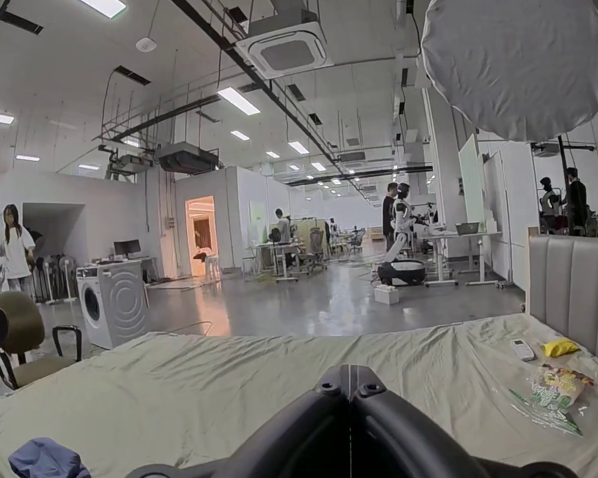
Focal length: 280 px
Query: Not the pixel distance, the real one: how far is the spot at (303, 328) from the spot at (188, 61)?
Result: Around 6.07 metres
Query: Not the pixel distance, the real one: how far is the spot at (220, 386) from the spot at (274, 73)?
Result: Around 3.96 metres
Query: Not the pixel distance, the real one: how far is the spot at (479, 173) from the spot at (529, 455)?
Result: Around 4.01 metres
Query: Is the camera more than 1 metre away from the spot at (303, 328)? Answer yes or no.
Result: Yes
